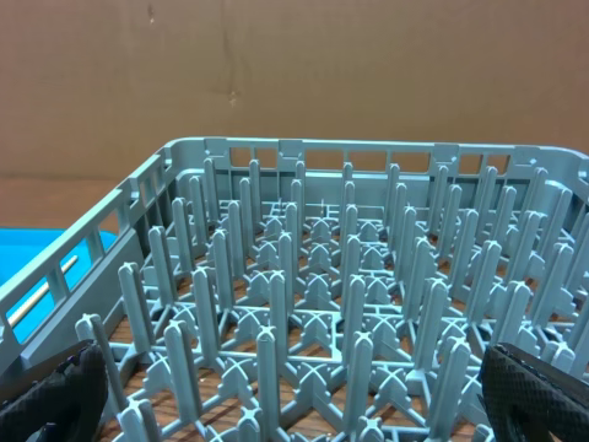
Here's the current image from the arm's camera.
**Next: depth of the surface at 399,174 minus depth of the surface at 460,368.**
Around 10.4 inches deeper.

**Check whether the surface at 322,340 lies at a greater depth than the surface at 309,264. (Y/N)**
N.

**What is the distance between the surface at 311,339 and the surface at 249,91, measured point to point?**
Close to 14.7 inches.

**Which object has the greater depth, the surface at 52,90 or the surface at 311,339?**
The surface at 52,90 is more distant.

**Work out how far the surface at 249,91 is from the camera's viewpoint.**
It's 22.0 inches away.

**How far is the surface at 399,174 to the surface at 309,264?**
The distance is about 6.5 inches.

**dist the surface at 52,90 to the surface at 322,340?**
It's about 21.5 inches.

